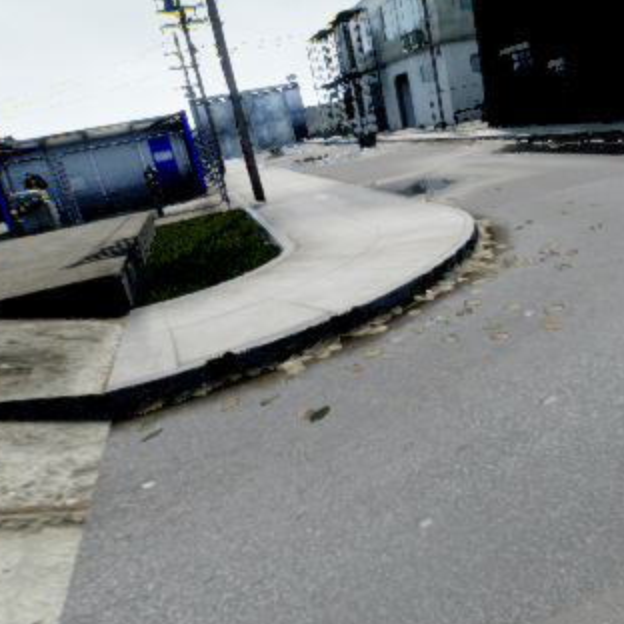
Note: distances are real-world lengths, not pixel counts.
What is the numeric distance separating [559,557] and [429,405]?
1818mm

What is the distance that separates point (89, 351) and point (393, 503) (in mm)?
4392

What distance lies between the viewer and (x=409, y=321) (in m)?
6.28

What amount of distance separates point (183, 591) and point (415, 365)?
103 inches

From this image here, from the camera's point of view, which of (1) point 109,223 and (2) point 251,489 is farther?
(1) point 109,223

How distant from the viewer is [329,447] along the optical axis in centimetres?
422

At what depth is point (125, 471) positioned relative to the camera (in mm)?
4654

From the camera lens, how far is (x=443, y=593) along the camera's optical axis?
2.69 m

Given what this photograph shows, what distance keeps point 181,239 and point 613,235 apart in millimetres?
8910

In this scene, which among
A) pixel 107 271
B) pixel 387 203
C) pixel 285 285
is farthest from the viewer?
pixel 387 203

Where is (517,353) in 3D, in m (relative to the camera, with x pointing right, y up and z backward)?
(1.66, -0.33, -4.90)

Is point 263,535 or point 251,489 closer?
point 263,535

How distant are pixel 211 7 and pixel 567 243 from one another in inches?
500

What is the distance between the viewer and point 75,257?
10.8 metres

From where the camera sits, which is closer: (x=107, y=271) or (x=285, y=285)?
(x=285, y=285)

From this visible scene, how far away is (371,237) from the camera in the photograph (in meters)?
9.88

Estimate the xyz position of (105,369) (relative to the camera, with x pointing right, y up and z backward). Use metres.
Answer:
(-1.85, -0.54, -6.33)

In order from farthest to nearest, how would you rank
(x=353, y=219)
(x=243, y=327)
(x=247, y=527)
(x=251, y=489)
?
(x=353, y=219) > (x=243, y=327) > (x=251, y=489) > (x=247, y=527)

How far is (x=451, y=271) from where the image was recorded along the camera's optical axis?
752cm

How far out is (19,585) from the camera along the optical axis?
11.6 feet

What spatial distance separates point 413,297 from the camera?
6.87 metres

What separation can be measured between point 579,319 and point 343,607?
3.52 meters

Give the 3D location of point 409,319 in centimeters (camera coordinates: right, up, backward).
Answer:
(101, -8, -634)
